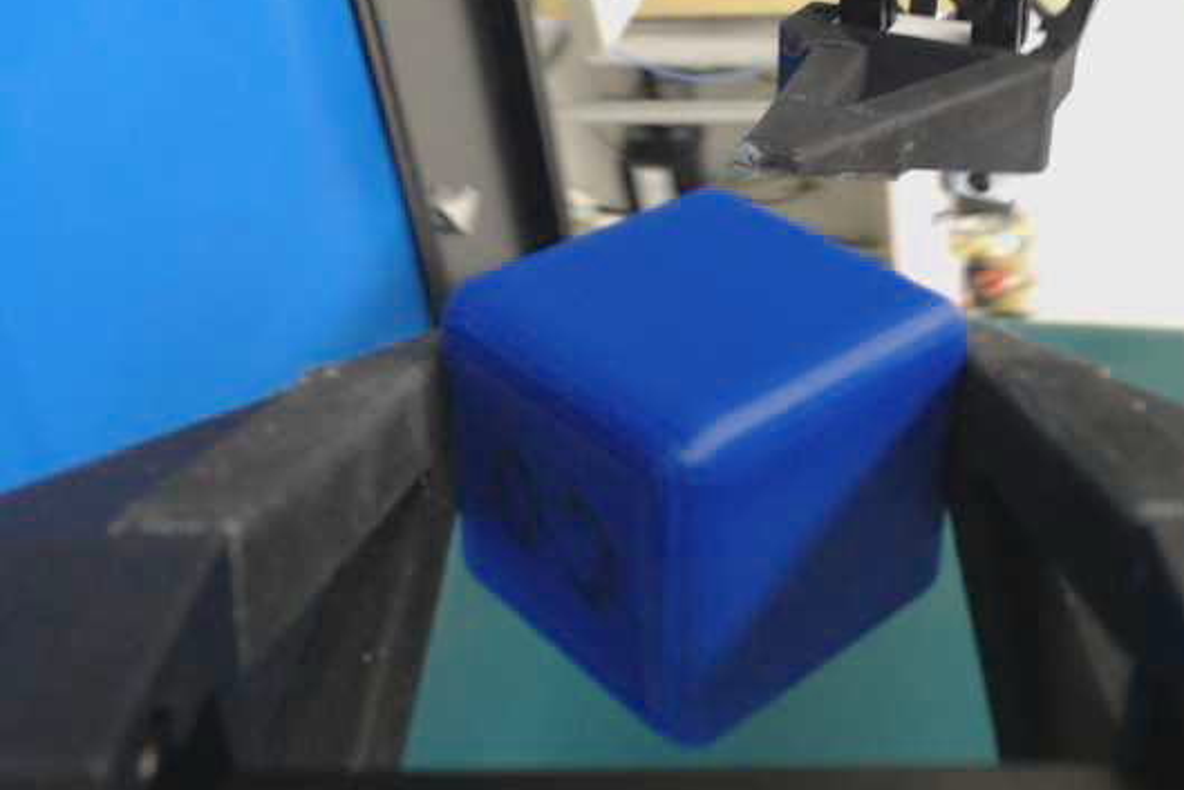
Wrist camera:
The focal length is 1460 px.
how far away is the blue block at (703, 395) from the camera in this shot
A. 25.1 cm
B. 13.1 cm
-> B
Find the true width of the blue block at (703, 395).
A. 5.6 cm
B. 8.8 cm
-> A
